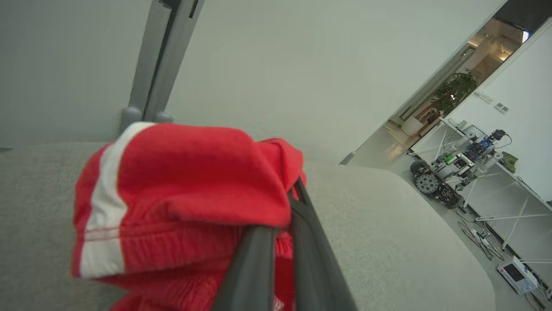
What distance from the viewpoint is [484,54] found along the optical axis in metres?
3.322

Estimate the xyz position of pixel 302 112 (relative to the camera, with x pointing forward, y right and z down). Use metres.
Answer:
(0.734, 0.094, -0.148)

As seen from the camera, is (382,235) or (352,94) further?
(352,94)

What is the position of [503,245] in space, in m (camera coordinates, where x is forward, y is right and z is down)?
(2.330, 2.675, 1.065)

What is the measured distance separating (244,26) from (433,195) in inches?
100.75

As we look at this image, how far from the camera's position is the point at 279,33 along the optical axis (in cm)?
49.3

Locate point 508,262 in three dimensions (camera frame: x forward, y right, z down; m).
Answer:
(2.087, 2.476, 1.152)

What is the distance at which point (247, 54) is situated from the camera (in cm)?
49.9

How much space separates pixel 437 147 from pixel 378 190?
327.2cm

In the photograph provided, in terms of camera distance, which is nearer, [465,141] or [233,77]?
[233,77]

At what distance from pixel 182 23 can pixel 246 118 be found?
0.299m

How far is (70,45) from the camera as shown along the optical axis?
34.5 centimetres

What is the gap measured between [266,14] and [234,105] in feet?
0.786

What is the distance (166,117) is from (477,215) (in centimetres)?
372.7

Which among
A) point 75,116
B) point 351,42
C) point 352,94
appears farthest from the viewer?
point 352,94

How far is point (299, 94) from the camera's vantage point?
665 mm

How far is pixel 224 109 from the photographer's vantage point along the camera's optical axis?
0.591 metres

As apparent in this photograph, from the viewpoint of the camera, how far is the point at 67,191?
0.599ft

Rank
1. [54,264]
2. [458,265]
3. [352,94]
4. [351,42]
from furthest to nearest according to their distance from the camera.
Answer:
[352,94] → [351,42] → [458,265] → [54,264]

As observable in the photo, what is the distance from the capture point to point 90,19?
33.3cm

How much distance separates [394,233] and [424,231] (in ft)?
0.556

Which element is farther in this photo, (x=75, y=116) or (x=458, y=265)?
(x=458, y=265)

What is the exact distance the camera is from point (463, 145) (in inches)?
88.54
